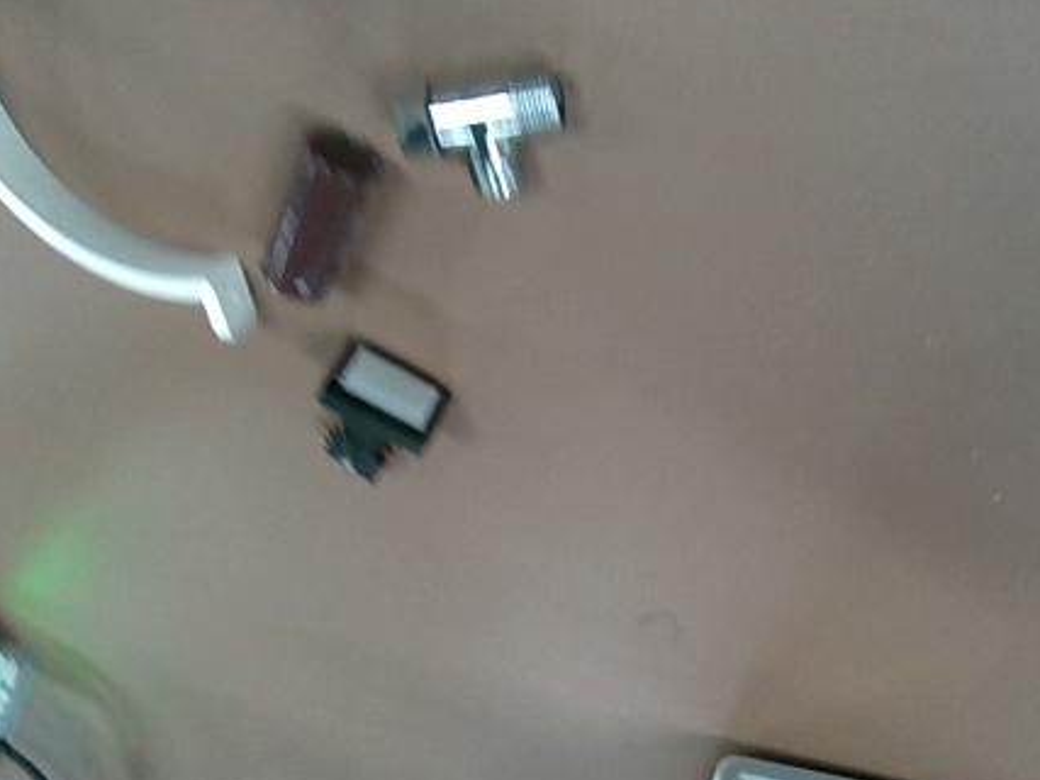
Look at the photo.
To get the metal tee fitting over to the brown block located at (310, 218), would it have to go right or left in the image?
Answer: Left
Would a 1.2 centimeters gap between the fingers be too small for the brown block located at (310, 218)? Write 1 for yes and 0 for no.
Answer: 1
